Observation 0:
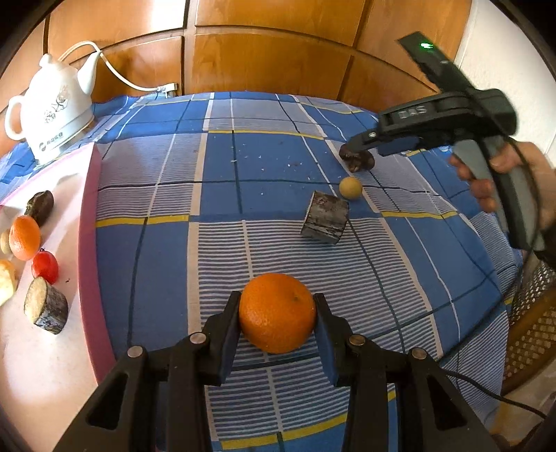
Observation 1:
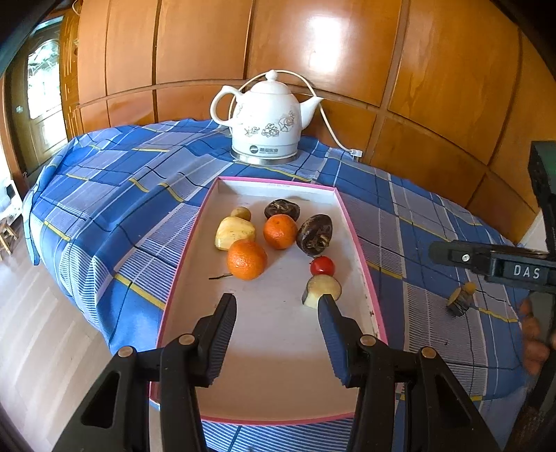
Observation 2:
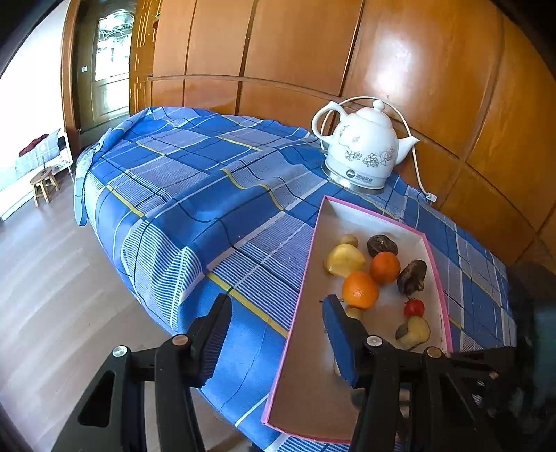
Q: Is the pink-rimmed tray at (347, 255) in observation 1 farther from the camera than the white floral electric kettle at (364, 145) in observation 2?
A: Nope.
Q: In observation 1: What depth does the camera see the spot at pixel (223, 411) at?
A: Around 12.4 cm.
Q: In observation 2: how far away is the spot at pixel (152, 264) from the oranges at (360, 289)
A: Around 22.6 cm.
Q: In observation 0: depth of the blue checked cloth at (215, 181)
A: Around 18.6 cm.
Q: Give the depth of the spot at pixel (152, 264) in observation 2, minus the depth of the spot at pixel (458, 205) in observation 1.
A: -25.3 cm.
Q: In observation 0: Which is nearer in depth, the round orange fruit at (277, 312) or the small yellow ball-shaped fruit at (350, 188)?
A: The round orange fruit.
